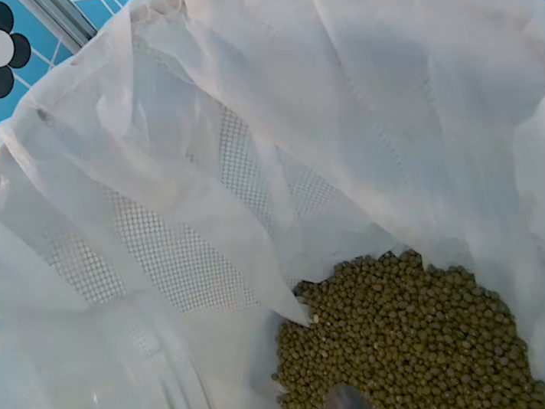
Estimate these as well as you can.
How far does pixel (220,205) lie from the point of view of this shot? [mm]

308

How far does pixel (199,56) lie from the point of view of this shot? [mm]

221

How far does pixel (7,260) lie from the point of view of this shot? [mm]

229

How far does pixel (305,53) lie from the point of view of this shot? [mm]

215

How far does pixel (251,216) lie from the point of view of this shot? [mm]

327

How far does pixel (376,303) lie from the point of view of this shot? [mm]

381

